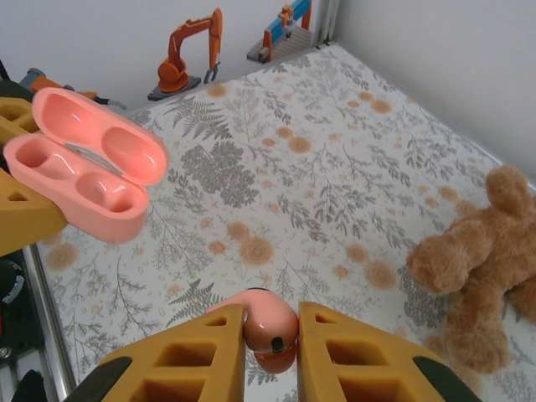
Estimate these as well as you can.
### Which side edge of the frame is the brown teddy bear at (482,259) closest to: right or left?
Right.

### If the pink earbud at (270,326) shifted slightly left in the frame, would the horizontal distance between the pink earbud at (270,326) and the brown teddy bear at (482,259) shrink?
No.

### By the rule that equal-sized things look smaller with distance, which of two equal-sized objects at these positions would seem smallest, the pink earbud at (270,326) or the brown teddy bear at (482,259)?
The brown teddy bear.

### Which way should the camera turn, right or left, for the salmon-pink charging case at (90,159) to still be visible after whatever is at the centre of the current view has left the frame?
Left.

